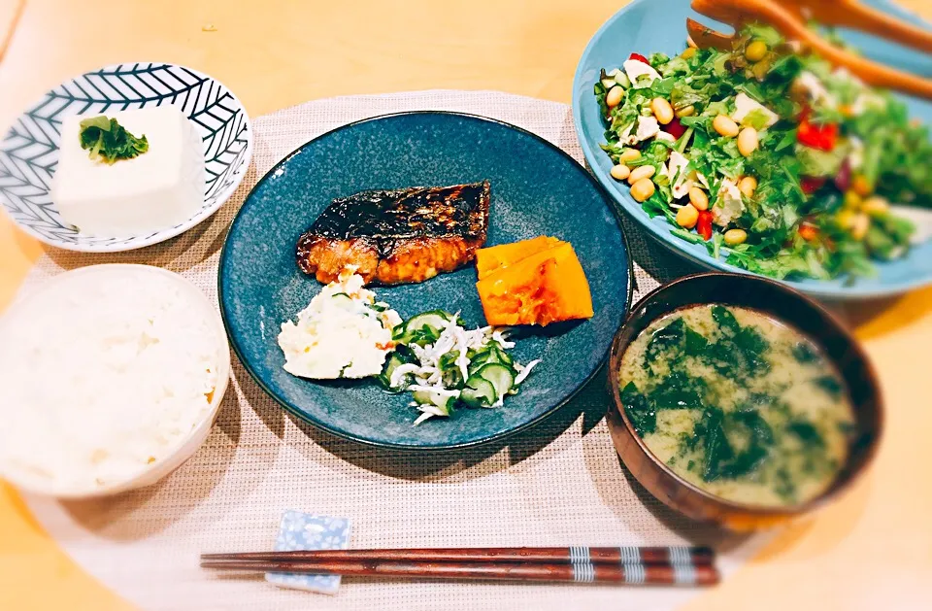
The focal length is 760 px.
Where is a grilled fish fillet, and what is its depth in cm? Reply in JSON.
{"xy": [398, 233], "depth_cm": 41.4}
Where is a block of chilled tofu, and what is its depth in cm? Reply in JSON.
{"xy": [131, 180], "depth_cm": 40.6}
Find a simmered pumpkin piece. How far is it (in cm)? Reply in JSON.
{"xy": [537, 289], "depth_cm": 38.8}
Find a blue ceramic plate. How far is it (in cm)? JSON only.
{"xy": [514, 217], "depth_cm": 43.4}
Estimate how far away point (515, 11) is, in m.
0.544
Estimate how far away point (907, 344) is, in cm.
24.4
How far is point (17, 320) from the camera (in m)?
0.345
